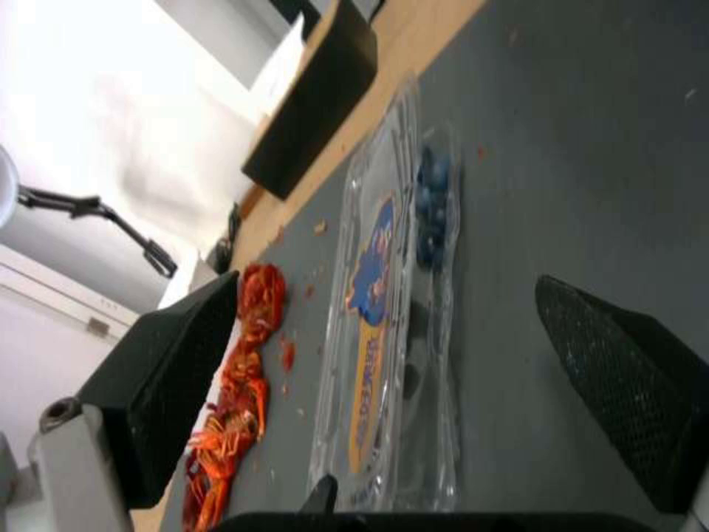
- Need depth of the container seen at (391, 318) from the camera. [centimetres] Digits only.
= 20.2
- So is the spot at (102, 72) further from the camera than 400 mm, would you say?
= Yes.
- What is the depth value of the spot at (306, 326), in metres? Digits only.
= 0.365
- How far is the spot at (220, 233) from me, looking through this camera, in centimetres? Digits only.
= 89.4
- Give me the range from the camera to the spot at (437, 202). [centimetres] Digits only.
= 25.7
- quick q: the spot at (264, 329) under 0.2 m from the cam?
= No.
